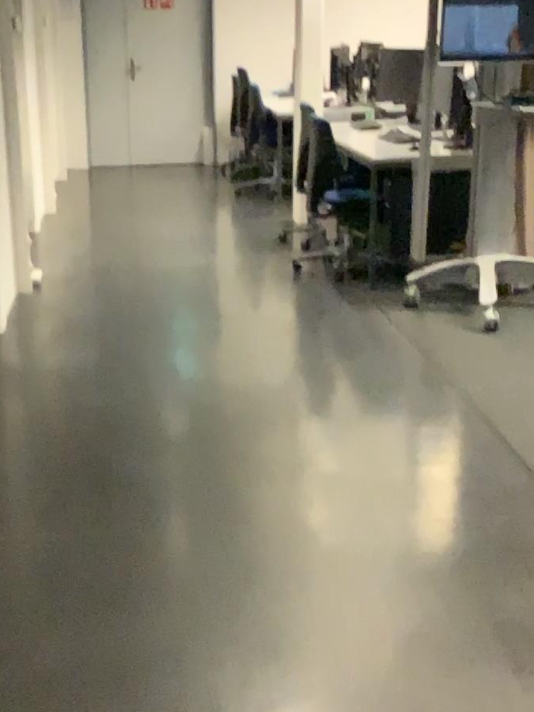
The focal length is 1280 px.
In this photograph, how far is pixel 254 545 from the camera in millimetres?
3790

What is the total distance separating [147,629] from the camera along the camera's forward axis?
3235 millimetres

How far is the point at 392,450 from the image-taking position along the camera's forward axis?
15.3 ft

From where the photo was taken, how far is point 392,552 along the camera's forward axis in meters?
3.76
